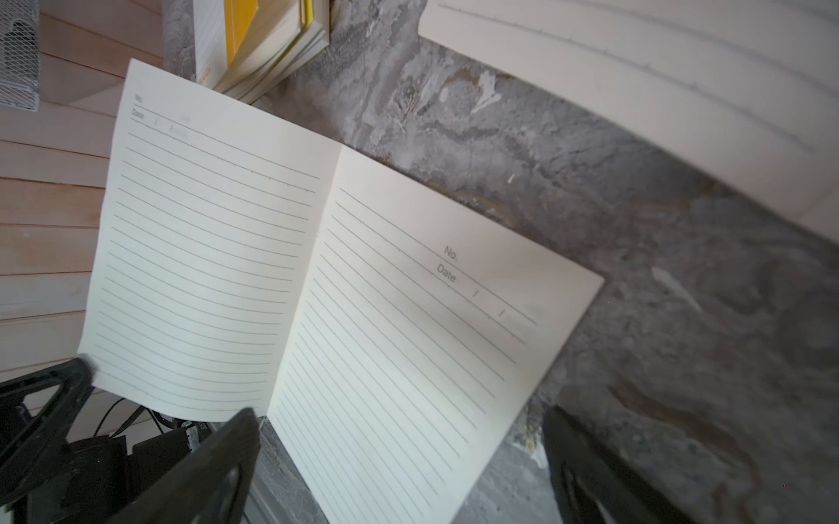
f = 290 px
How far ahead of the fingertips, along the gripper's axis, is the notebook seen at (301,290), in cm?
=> 10.8 centimeters
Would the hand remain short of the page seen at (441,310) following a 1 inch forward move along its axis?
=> yes
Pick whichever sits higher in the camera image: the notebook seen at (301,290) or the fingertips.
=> the notebook seen at (301,290)
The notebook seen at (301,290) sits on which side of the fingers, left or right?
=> left
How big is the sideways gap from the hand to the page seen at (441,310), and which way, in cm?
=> right by 1.6 centimeters
